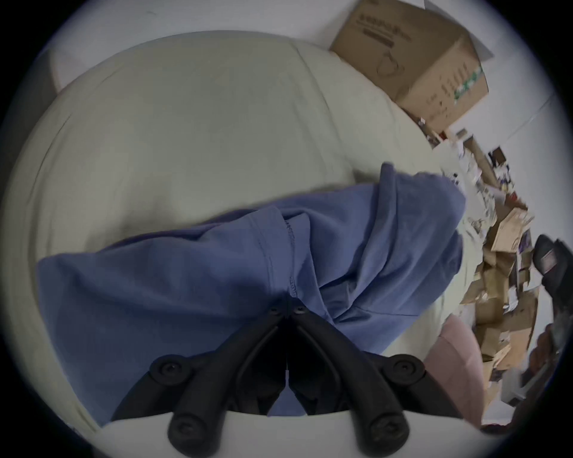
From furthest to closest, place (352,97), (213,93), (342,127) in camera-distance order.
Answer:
(352,97) > (342,127) > (213,93)

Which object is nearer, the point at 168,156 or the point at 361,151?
the point at 168,156

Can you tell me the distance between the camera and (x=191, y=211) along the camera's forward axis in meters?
0.108

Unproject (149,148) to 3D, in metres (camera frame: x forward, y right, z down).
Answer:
(0.099, -0.113, -0.067)

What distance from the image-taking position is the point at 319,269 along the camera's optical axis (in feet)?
0.482

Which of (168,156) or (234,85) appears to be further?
(234,85)

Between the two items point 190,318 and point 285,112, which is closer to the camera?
point 190,318

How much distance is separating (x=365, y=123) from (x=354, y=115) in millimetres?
18

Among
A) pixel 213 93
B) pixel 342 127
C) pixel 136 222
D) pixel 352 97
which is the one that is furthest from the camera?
pixel 352 97

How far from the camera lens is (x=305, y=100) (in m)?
0.167

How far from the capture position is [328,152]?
0.149m

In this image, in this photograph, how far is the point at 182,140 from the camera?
0.359 ft

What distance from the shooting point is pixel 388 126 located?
218mm

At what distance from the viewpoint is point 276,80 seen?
6.67 inches

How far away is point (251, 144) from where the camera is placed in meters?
0.125

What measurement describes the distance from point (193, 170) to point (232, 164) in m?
0.029

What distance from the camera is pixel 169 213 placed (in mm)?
102

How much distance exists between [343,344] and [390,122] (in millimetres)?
339

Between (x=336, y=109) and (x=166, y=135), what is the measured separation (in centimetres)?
19.9

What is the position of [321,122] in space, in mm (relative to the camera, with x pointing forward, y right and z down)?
(159, 38, -117)

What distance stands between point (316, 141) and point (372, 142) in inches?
3.55

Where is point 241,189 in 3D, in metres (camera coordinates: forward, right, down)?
(0.120, -0.034, -0.030)

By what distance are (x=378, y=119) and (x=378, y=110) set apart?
48mm
